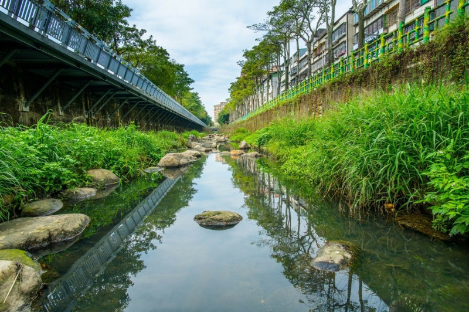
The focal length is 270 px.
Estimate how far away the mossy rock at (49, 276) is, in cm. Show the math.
Endpoints: (41, 275), (59, 275)
Physical size ≈ 18.1 cm
Apparent size = 59 - 41 = 18 px
Depth = focal length * physical size / apparent size = 270 * 18.1 / 18 = 271.5 cm
